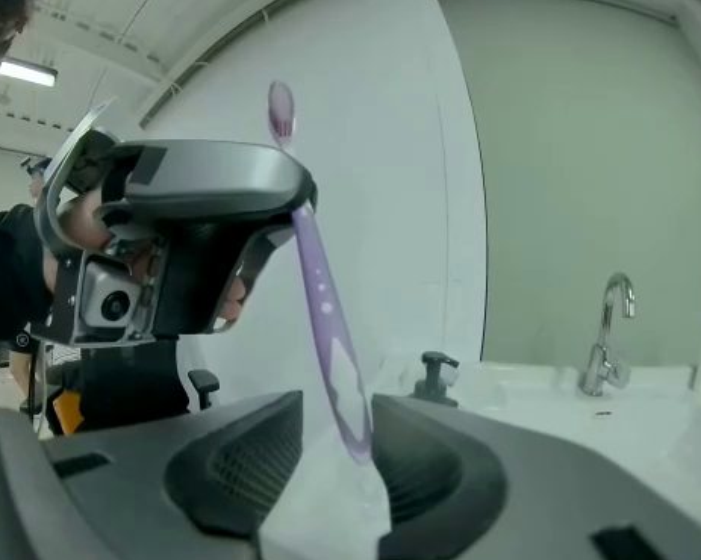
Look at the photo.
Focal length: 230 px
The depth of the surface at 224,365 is 35 in.
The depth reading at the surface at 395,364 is 22 in.
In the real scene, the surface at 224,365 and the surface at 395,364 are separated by 30 in, point to point.
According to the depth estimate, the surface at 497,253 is 25 in from the camera.
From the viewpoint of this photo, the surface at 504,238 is 25 in away.
